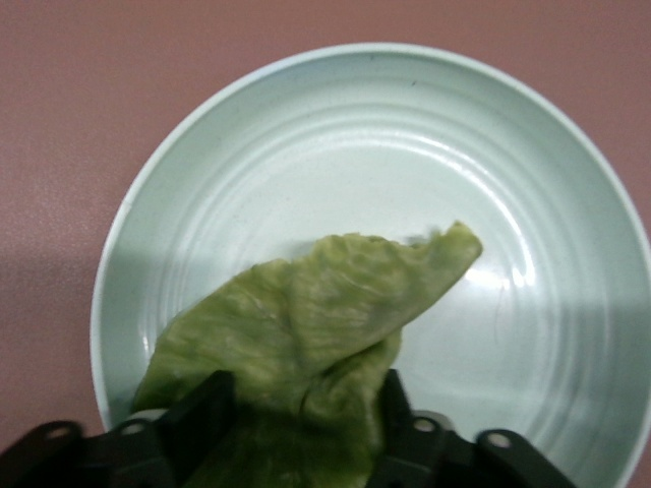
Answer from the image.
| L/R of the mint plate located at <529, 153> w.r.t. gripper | right |
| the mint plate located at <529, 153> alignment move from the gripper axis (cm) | 9.5 right; 10.2 up |
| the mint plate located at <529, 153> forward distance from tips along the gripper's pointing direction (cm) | 1.1 |
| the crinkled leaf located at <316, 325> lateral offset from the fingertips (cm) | 0.6 right |
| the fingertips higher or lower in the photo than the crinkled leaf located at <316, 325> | lower |
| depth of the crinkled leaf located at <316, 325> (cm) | 13.9 |
